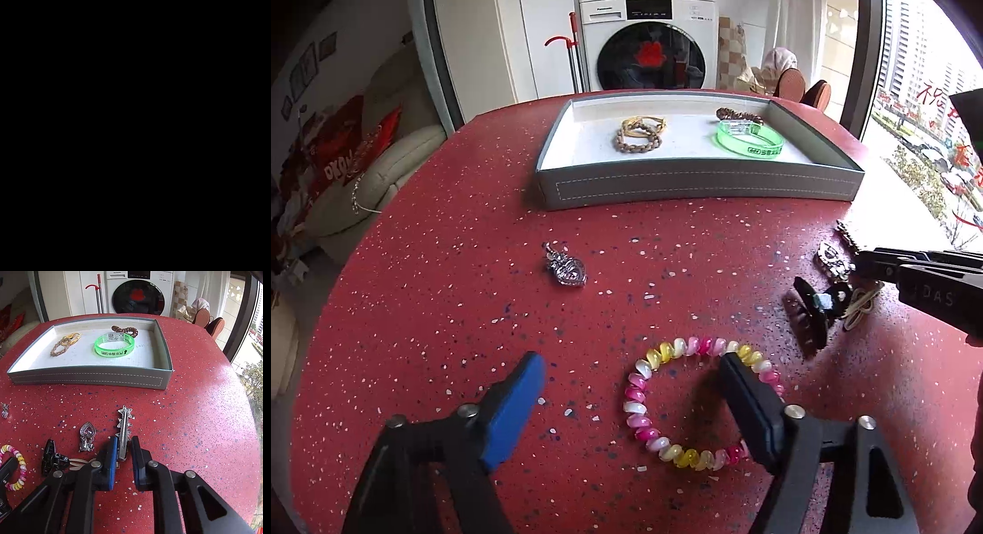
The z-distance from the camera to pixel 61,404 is 0.151 m.
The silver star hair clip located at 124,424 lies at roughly 0.134 m from the camera.
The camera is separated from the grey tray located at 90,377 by 0.157 m.
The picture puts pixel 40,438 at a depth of 0.121 m.
